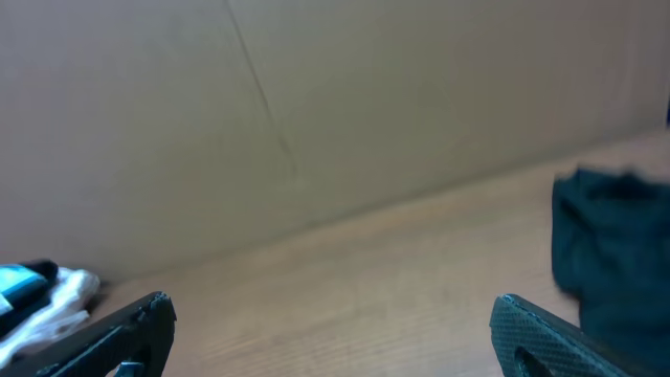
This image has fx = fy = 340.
the point at (x=320, y=190) depth estimate: 64.7 cm
d(the point at (x=460, y=283), the point at (x=67, y=245)): 77.7 cm
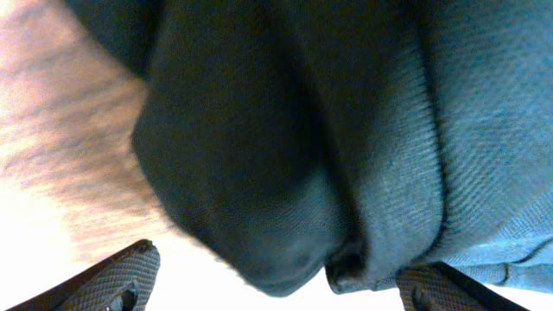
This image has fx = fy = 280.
the point at (x=139, y=255) depth estimate: 8.4 cm
d(the point at (x=403, y=163), the point at (x=26, y=111)): 11.1 cm
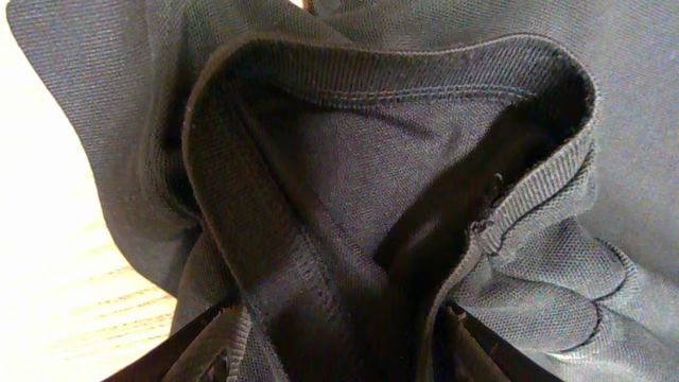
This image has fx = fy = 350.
the point at (x=120, y=212) depth estimate: 13.5 cm
d(the point at (x=120, y=212), the point at (x=31, y=293)): 5.7 cm
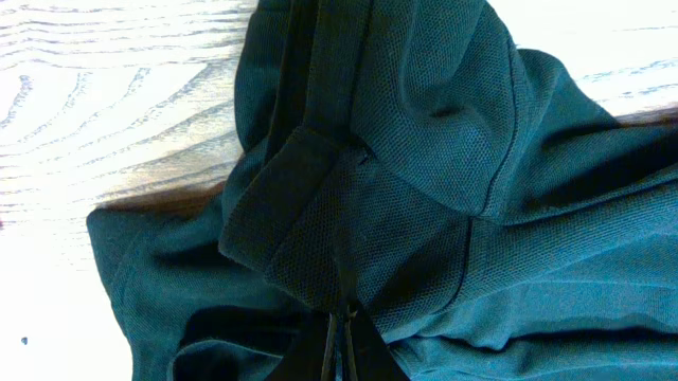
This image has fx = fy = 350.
the point at (x=431, y=83) depth estimate: 12.9 cm
d(the point at (x=406, y=282), the point at (x=431, y=83)): 7.9 cm
